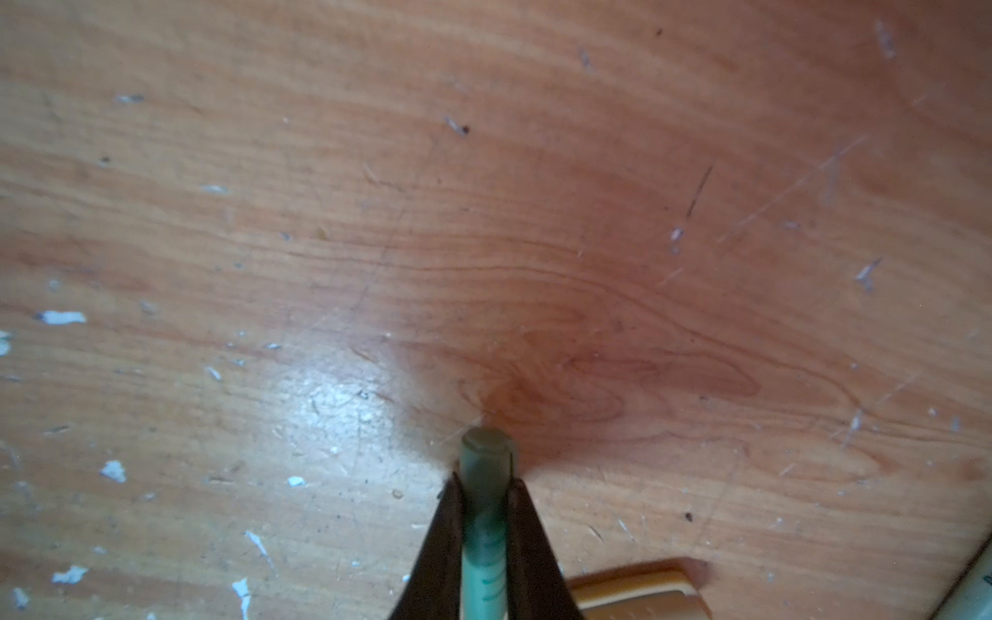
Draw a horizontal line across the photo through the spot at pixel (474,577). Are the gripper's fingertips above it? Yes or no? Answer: Yes.
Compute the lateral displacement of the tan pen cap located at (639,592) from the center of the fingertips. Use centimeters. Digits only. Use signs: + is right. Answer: 5.1
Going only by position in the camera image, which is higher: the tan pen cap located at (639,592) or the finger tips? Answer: The finger tips.
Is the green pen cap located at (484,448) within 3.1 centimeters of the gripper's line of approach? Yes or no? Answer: Yes.
